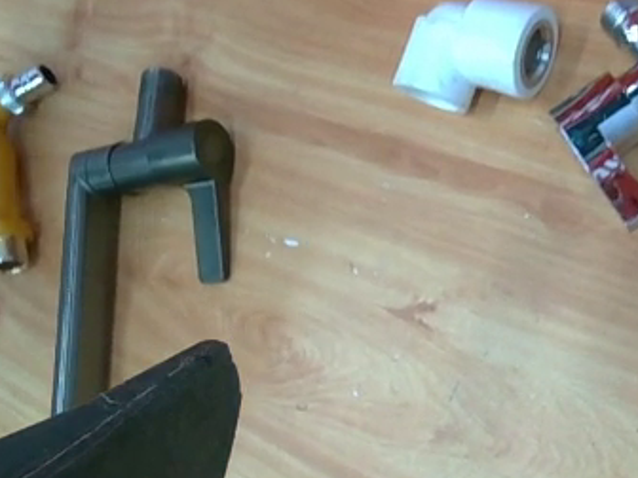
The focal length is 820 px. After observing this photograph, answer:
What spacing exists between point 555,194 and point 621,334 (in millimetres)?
64

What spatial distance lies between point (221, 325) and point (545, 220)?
165mm

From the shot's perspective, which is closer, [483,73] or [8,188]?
[483,73]

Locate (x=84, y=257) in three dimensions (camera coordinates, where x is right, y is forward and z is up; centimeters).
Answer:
(-11.1, 42.8, -0.9)

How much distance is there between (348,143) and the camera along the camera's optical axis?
0.385 m

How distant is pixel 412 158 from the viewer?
364 mm

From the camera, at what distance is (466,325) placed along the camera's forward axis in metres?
0.334

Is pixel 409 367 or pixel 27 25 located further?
pixel 27 25

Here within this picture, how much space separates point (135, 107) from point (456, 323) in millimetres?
225

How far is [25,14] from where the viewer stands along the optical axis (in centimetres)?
53.1

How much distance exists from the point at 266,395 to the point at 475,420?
10.3cm

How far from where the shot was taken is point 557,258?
0.318 m

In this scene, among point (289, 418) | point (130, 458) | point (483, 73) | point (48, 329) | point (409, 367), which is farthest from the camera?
point (48, 329)

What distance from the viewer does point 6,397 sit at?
1.540 feet

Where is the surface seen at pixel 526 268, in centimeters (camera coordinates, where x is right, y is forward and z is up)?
(8.5, 32.4, -1.2)

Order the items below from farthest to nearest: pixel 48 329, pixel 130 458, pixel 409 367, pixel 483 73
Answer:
pixel 48 329, pixel 409 367, pixel 483 73, pixel 130 458

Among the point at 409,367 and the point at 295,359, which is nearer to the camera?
the point at 409,367

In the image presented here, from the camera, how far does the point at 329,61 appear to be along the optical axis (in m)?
0.401

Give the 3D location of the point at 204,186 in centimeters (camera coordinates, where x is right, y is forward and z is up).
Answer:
(-5.2, 40.7, 2.5)

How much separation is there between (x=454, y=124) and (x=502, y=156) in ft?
0.093

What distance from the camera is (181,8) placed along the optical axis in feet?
1.516

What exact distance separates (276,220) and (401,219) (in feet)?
0.219

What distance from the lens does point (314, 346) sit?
0.372 m
